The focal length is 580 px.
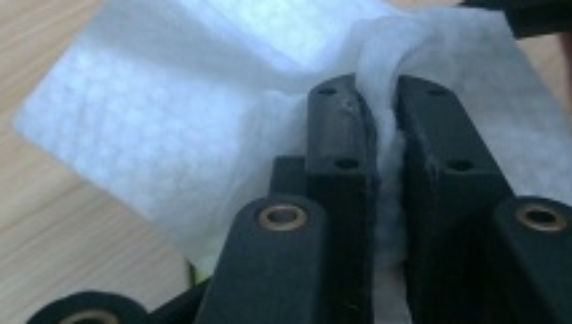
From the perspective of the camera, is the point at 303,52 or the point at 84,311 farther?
the point at 303,52

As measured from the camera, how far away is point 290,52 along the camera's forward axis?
95 millimetres

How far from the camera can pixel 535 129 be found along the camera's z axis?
0.098m

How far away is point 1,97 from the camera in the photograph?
222mm

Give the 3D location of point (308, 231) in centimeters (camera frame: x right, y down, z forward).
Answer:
(0.3, 0.8, 6.6)

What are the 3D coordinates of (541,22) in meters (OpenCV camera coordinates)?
(0.055, -0.030, 0.120)

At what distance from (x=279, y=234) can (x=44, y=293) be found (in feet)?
0.472

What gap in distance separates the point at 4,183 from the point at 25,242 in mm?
24

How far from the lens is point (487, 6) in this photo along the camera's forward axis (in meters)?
0.119

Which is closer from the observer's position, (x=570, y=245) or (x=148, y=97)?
(x=570, y=245)

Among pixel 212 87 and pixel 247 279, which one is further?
pixel 212 87

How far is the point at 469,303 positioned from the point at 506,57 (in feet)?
0.155

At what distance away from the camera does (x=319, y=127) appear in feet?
0.259

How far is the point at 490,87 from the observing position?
10.1 centimetres

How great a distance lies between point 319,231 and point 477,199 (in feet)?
0.069

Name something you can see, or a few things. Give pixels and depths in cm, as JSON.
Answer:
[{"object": "white wipe", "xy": [199, 78], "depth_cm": 9.5}]

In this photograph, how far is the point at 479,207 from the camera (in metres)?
0.072

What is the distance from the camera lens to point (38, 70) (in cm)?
22.8
